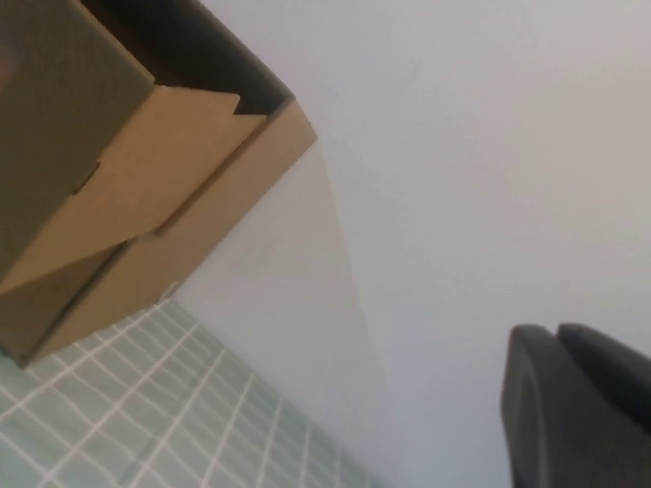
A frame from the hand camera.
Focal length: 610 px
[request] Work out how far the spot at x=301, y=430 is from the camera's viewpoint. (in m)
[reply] 0.744 m.
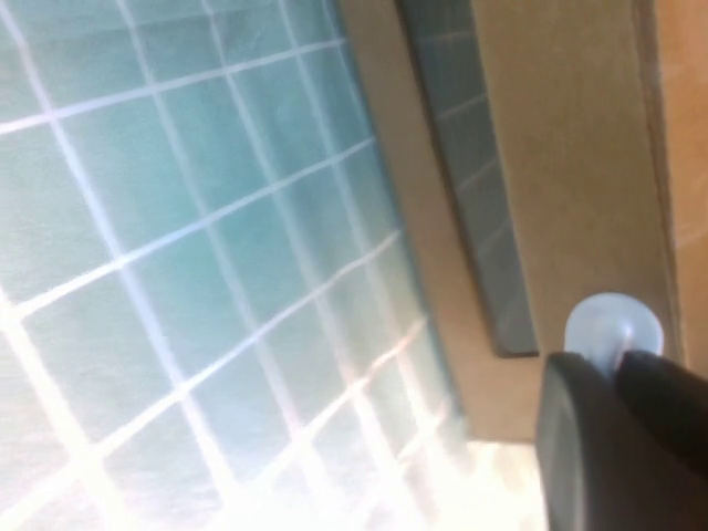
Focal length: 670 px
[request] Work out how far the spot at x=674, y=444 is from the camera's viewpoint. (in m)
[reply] 0.087 m.
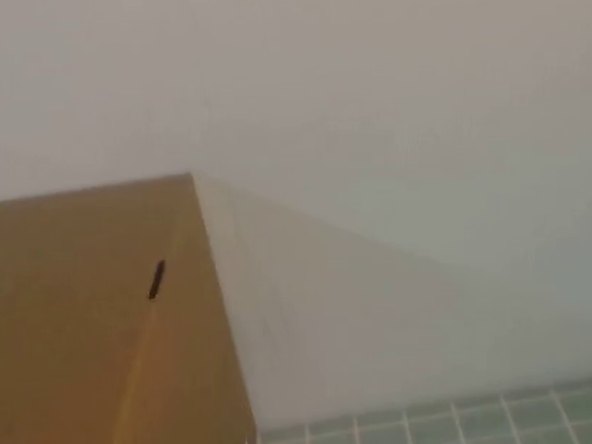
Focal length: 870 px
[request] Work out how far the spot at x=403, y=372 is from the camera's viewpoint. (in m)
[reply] 0.786 m.
